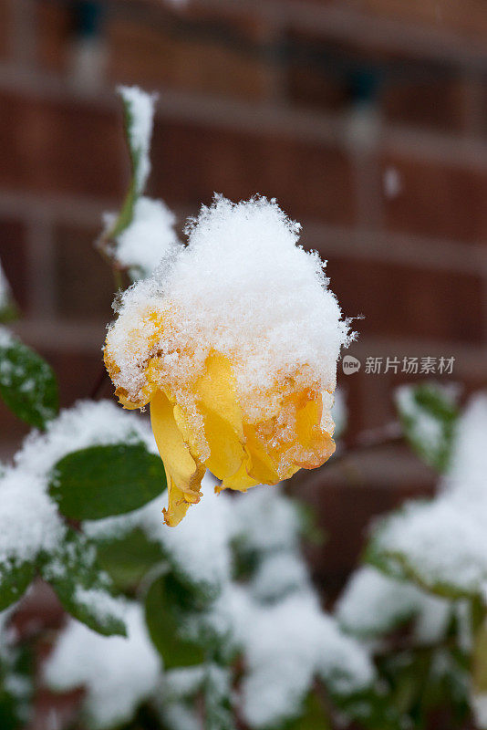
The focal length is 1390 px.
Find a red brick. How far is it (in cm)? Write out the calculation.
Location: (251, 171)
Edges: (154, 152), (351, 187)
Apparent size = sqrt((351 - 154)**2 + (187 - 152)**2) = 200 px
True size ~ 18.2 cm
Depth = focal length * true size / apparent size = 1390 * 18.2 / 200 = 126.5 cm
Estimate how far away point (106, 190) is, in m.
1.187
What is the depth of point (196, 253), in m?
0.492
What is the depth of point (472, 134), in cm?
142.9
